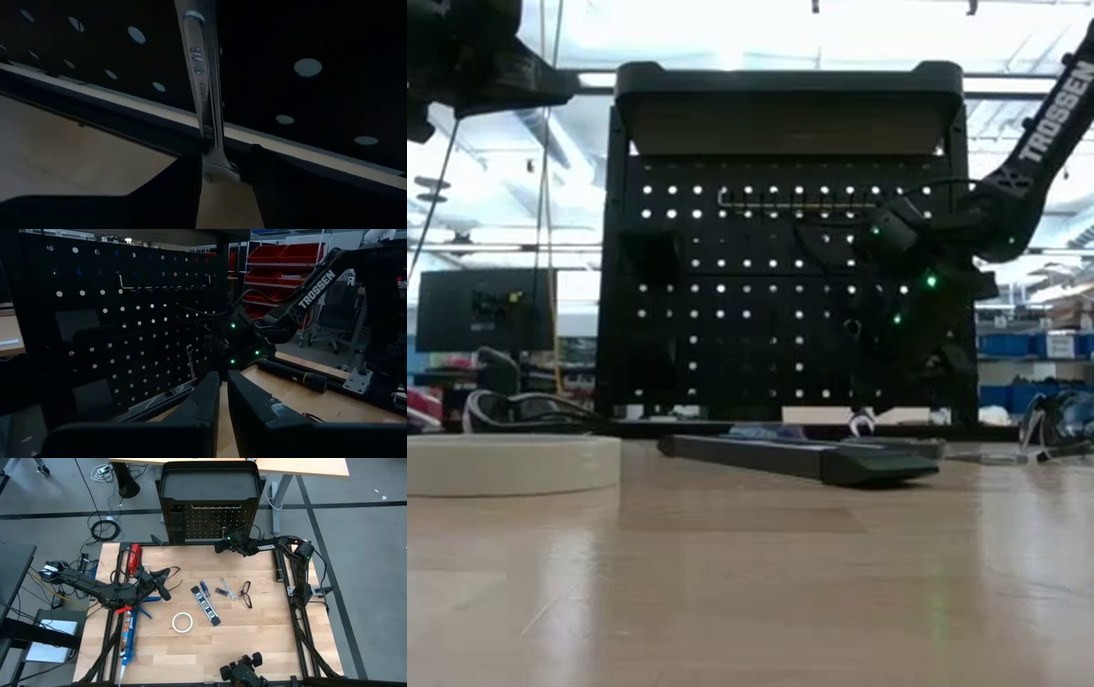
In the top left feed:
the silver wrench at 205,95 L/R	left
